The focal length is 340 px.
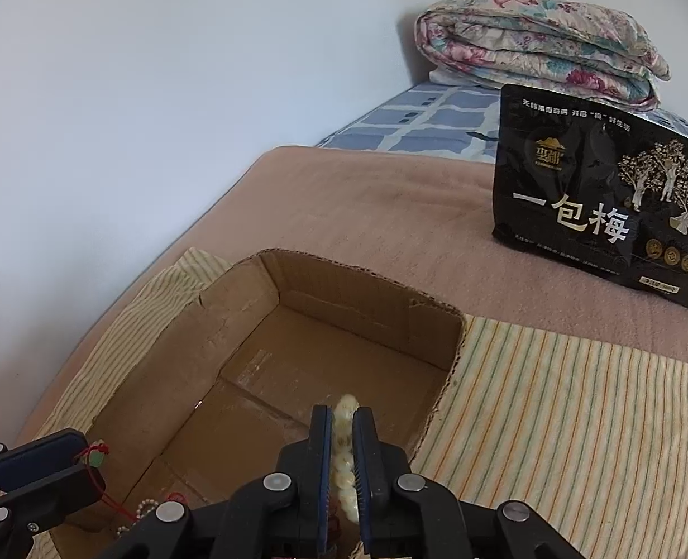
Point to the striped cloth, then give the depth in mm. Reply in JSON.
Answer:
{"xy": [584, 440], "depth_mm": 158}

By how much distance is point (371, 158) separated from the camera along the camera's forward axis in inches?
18.97

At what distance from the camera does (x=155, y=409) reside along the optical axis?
0.664 ft

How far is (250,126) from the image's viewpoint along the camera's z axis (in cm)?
51.3

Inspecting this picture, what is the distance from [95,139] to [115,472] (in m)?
0.36

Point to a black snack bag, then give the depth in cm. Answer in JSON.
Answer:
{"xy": [612, 205], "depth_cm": 22.0}

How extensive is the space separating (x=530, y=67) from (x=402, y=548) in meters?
1.05

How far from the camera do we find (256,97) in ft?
1.65

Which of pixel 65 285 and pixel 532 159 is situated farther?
pixel 65 285

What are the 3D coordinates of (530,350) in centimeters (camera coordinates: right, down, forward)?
(13.4, 4.7, 21.5)

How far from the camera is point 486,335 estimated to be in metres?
0.23

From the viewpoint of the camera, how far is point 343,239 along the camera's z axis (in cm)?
35.2

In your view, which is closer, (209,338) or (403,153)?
(209,338)

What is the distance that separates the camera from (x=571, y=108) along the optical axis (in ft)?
0.69

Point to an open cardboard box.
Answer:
(450,378)

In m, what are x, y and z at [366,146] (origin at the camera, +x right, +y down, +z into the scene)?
(0.040, -0.236, 0.575)

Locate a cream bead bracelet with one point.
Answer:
(345, 440)

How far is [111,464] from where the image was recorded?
17.1cm

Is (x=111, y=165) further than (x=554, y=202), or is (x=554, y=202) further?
(x=111, y=165)

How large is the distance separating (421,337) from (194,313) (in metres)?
0.16

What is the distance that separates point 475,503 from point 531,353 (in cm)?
11.2
